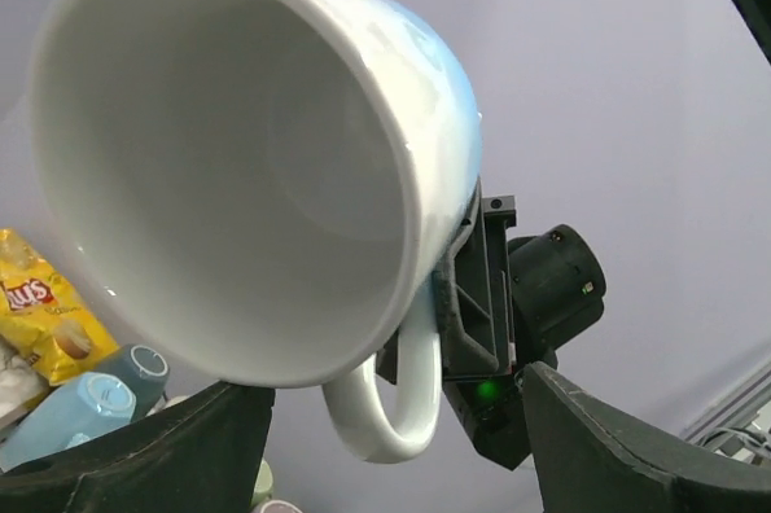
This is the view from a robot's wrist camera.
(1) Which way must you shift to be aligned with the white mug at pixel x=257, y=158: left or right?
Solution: Left.
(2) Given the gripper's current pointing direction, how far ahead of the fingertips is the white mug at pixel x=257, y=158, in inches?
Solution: ~2 in.
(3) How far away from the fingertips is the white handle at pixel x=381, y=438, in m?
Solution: ~0.02 m.
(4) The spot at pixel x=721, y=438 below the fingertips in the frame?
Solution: Yes.
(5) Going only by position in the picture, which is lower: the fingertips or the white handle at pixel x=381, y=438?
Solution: The white handle at pixel x=381, y=438.
